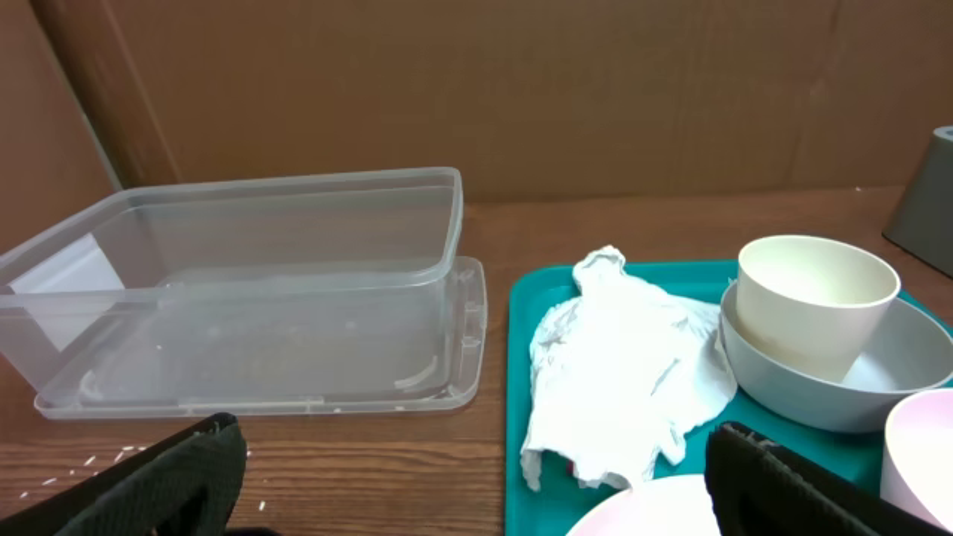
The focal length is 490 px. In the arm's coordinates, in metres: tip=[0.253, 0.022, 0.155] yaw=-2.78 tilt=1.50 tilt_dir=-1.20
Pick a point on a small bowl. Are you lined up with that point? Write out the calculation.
Small bowl: pixel (901, 367)
Where the gripper would land, going straight down: below the image
Offset right in the image ≈ 0.255 m
Offset up in the image ≈ 0.162 m
Image right, in the arm's axes = (cos(yaw), sin(yaw)) = (cos(-2.78), sin(-2.78)) = (-0.935, -0.354)
Image up, in the arm's axes = (-sin(yaw), cos(yaw)) = (0.354, -0.935)
Move = offset right * image right + offset up * image up = 0.255 * (-0.935, -0.354) + 0.162 * (0.354, -0.935) = (-0.181, -0.242) m
Goal = tip + move = (0.253, 0.022) + (-0.181, -0.242) = (0.072, -0.220) m
Distance to move = sqrt((-0.181)^2 + (-0.242)^2) = 0.302 m
Lined up (within 0.02 m)? 0.302 >= 0.02, so no
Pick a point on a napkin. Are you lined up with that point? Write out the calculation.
Napkin: pixel (633, 378)
Where the gripper would land, going straight down: below the image
Offset right in the image ≈ 0.090 m
Offset up in the image ≈ 0.163 m
Image right, in the arm's axes = (cos(yaw), sin(yaw)) = (cos(-2.78), sin(-2.78)) = (-0.935, -0.354)
Image up, in the arm's axes = (-sin(yaw), cos(yaw)) = (0.354, -0.935)
Move = offset right * image right + offset up * image up = 0.090 * (-0.935, -0.354) + 0.163 * (0.354, -0.935) = (-0.026, -0.184) m
Goal = tip + move = (0.253, 0.022) + (-0.026, -0.184) = (0.227, -0.162) m
Distance to move = sqrt((-0.026)^2 + (-0.184)^2) = 0.186 m
Lined up (within 0.02 m)? 0.186 >= 0.02, so no
